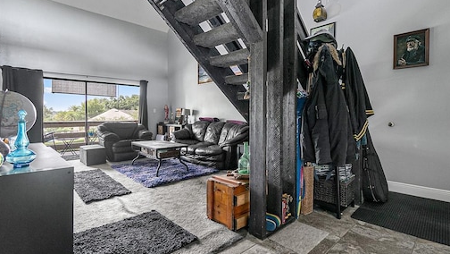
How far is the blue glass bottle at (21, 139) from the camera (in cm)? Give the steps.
Edge pixels: (26, 113), (13, 166)
Actual size ≈ 27.3 cm
Size in pixels = √((26 − 13)² + (166 − 113)²) = 55 px
Focal length ≈ 230 px
Depth = focal length × actual size ÷ size in pixels = 230 × 27.3 ÷ 55 = 114.2 cm
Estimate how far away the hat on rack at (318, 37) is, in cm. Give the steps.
Edge pixels: (304, 39), (336, 41)
Actual size ≈ 37.1 cm
Size in pixels = √((336 − 304)² + (41 − 39)²) = 32 px
Depth = focal length × actual size ÷ size in pixels = 230 × 37.1 ÷ 32 = 266.7 cm
